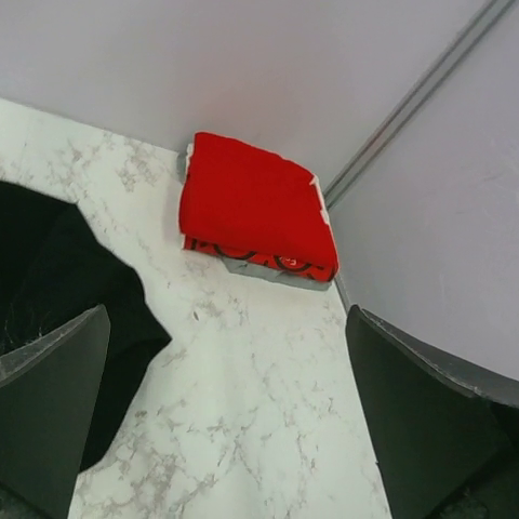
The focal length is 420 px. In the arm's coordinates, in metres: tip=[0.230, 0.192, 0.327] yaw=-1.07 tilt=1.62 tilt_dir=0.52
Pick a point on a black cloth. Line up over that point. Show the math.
Black cloth: at (18, 264)
Where the gripper would land: (66, 515)
Error right in the picture ≈ -0.109 m
Error up in the picture ≈ 0.217 m
Picture right, in the arm's axes = (cos(yaw), sin(yaw)) = (cos(-1.07), sin(-1.07)) = (0.480, -0.877)
Picture up, in the arm's axes = (-sin(yaw), cos(yaw)) = (0.877, 0.480)
Move = error right * picture right + error up * picture up = -0.109 * (0.480, -0.877) + 0.217 * (0.877, 0.480) = (0.138, 0.200) m
Target = tip + move = (0.230, 0.192) + (0.138, 0.200) = (0.368, 0.392) m
Distance to move = sqrt(0.138^2 + 0.200^2) = 0.243 m
Lined up to begin with (within 0.02 m)? 0.243 >= 0.02, so no
